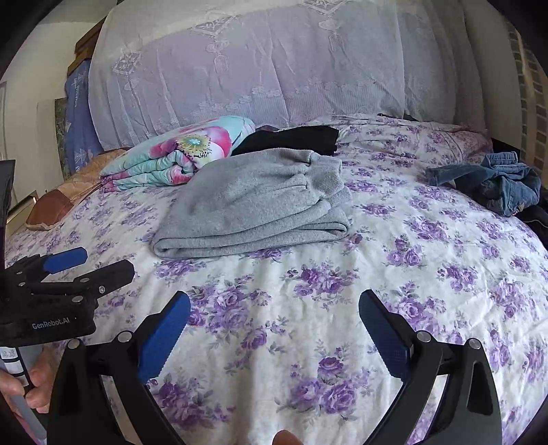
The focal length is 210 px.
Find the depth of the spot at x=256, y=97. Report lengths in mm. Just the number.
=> 690
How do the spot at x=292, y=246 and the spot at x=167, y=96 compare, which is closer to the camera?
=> spot at x=292, y=246
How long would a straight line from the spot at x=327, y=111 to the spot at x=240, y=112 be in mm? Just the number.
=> 337
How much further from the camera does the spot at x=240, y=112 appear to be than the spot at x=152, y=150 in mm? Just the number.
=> 283
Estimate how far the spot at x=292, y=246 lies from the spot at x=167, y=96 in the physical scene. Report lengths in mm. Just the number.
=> 898
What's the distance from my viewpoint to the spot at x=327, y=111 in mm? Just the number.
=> 656
